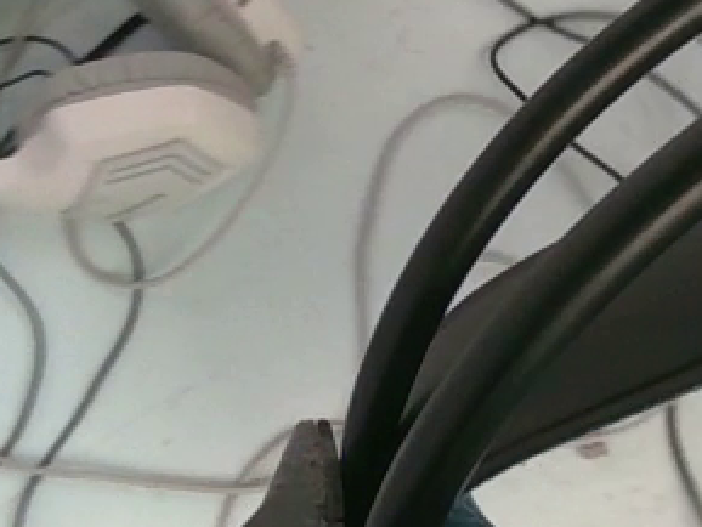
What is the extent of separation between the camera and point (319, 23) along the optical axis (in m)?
0.60

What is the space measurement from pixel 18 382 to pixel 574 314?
0.49 m

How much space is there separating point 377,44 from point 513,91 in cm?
8.2

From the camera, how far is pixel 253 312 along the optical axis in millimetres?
550

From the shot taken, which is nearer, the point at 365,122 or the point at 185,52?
the point at 185,52

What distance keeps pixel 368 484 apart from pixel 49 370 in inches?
18.14

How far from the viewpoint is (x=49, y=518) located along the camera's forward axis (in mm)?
514

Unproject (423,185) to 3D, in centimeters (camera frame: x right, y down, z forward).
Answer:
(4.0, -4.2, 57.5)

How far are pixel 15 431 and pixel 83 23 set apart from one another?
0.23 meters

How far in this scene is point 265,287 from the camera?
0.55 m

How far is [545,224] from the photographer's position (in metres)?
0.56

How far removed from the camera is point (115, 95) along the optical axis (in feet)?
1.57

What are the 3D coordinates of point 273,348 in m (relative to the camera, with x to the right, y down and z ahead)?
(-0.040, 0.045, 0.544)

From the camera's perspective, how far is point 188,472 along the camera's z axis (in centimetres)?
52.2

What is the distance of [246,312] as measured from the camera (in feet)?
1.80

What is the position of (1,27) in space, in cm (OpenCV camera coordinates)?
(-19.5, -13.1, 59.9)

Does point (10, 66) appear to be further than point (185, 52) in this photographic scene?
Yes

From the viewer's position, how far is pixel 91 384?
1.758 feet

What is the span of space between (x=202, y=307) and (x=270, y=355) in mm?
44

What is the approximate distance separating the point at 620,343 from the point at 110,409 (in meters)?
0.46
